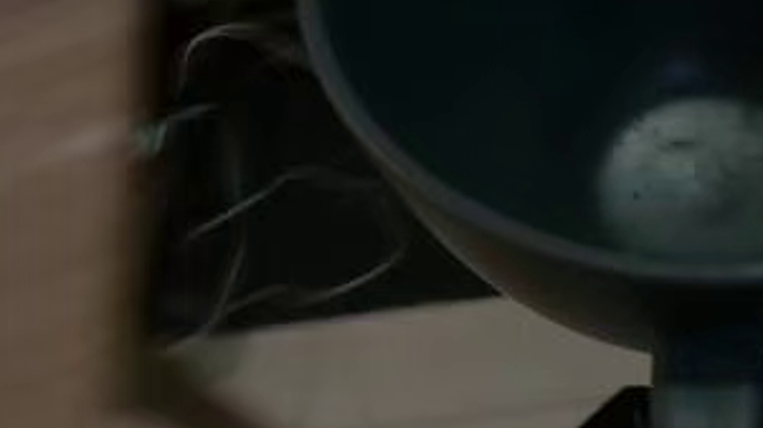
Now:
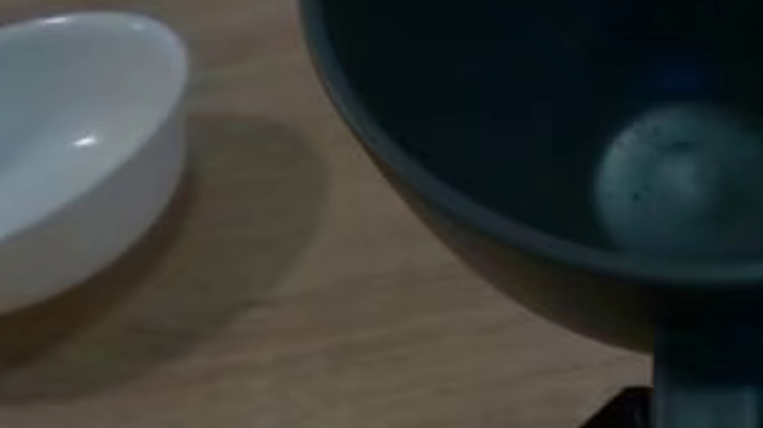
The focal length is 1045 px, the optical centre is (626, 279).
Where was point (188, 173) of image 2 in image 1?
out of view
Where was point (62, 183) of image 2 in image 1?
out of view
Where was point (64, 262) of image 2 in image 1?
out of view
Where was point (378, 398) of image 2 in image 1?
out of view
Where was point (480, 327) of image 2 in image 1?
out of view
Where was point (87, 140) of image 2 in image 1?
out of view
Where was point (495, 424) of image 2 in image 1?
out of view
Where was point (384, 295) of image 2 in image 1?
out of view
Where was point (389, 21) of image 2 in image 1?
on the gripper
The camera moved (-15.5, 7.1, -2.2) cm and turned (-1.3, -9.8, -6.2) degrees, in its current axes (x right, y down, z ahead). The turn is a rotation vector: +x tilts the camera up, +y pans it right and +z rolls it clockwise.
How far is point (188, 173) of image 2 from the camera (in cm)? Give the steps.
Match in image 1: out of view, so can't triangulate
Depth ≈ 38.4 cm
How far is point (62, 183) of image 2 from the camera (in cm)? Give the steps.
Match in image 1: out of view, so can't triangulate
Depth ≈ 38.7 cm
